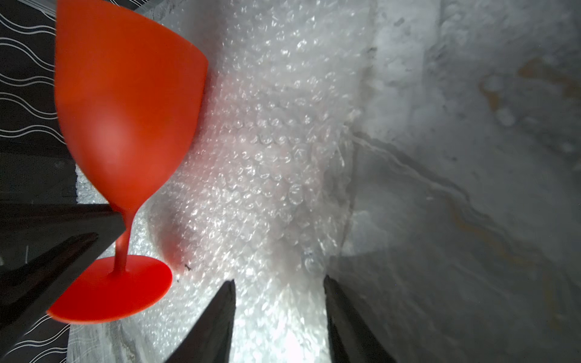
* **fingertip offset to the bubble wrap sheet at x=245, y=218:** 0.03 meters to the left, 0.01 meters up, 0.04 meters forward
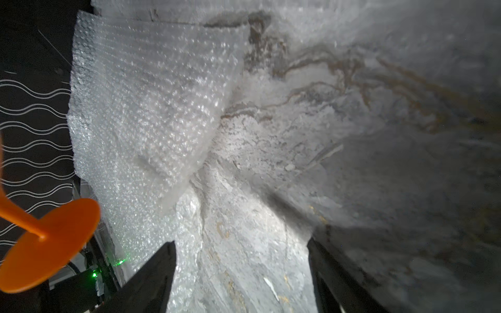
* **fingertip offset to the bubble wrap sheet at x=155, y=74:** 0.09 meters to the left, 0.08 meters up, 0.14 meters forward
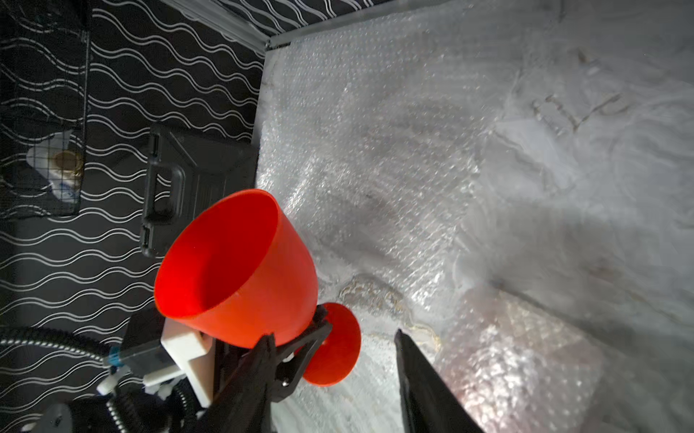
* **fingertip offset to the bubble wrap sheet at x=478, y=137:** 0.14 meters to the right, 0.04 meters up, 0.19 meters forward
